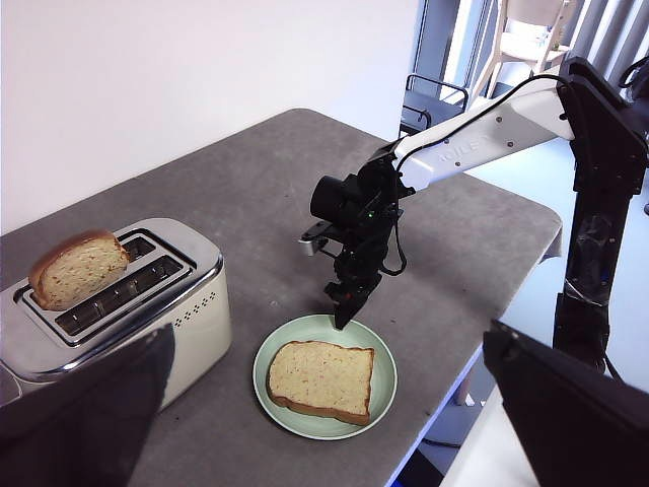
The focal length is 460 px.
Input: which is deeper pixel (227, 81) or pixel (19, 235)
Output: pixel (227, 81)
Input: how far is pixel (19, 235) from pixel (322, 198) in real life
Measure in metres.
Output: 0.588
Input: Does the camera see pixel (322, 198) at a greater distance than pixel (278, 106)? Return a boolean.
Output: false
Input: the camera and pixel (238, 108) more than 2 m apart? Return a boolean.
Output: false
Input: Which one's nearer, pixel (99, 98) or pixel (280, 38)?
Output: pixel (99, 98)
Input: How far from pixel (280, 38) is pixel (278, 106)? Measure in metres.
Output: 0.175
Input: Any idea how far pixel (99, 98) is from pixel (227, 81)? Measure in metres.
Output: 0.306
